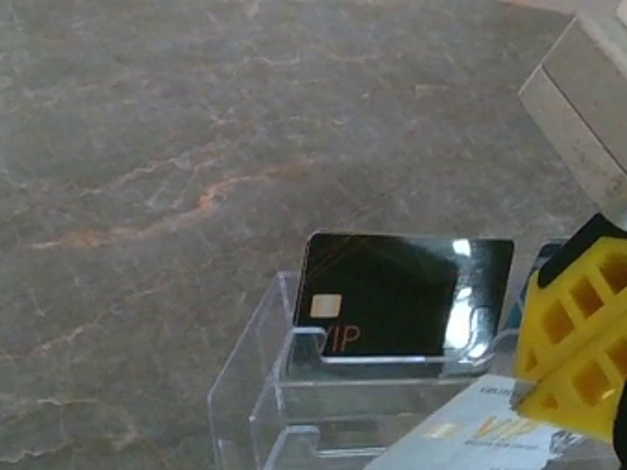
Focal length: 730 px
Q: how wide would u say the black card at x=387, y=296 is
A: 4.5 cm
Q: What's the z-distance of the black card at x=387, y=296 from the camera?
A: 26.5 cm
